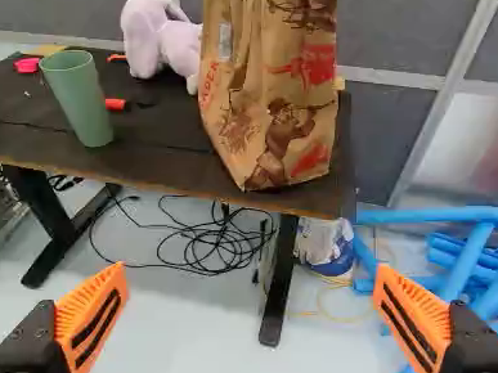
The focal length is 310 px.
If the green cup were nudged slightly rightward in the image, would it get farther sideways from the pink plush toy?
no
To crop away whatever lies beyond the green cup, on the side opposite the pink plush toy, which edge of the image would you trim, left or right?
left
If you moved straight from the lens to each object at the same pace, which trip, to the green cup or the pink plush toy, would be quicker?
the green cup
